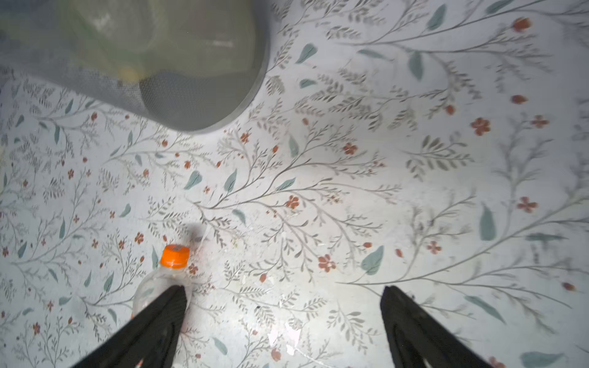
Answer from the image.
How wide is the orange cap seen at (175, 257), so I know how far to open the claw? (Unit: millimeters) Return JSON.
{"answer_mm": 29}
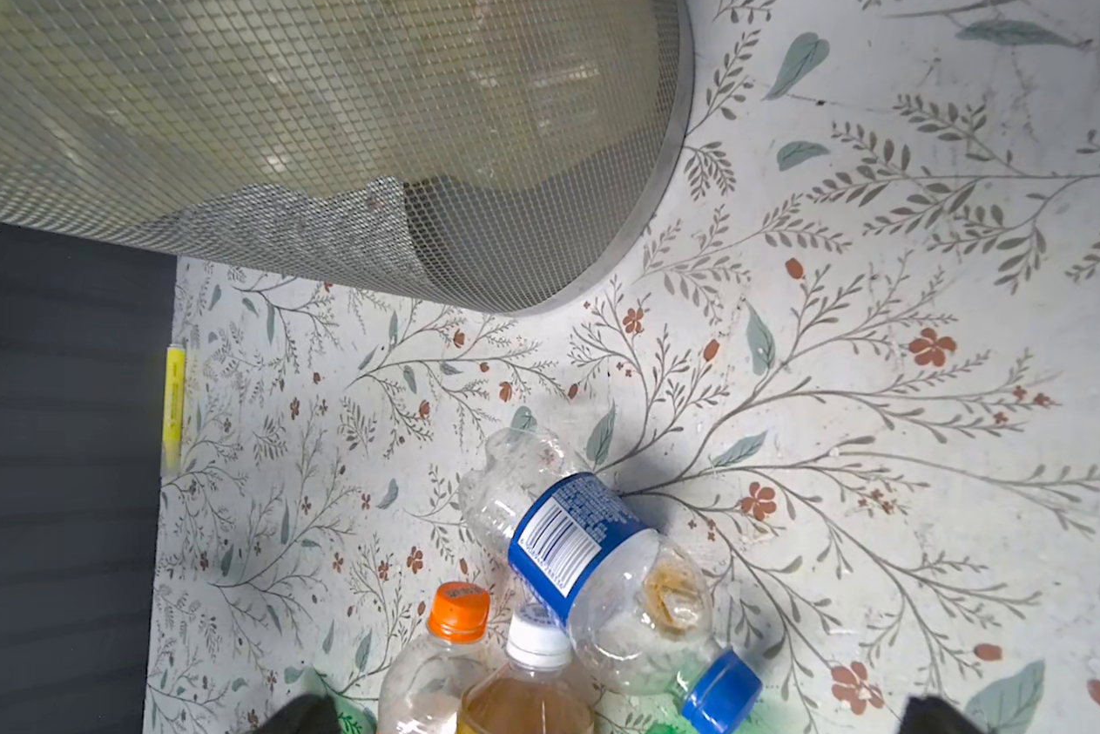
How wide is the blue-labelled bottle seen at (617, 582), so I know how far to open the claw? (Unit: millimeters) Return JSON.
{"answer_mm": 53}
